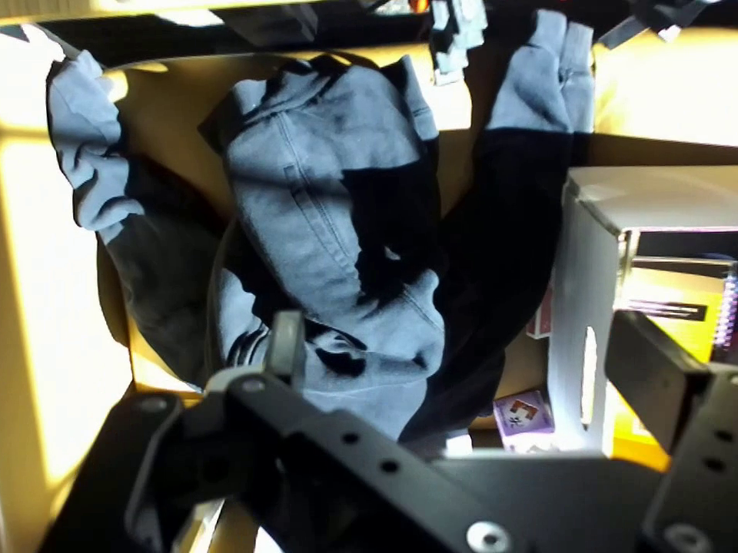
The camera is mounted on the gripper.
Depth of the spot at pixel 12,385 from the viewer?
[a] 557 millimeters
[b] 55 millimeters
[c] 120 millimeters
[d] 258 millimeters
a
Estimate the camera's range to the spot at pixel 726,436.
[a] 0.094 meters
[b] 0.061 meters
a
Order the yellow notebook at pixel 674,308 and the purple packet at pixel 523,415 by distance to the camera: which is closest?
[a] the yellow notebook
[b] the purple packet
a
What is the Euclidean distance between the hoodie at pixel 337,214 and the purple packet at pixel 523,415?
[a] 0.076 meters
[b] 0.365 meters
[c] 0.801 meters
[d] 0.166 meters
b
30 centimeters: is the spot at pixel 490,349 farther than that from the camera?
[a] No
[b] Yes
b
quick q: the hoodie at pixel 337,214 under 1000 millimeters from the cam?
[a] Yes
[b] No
a
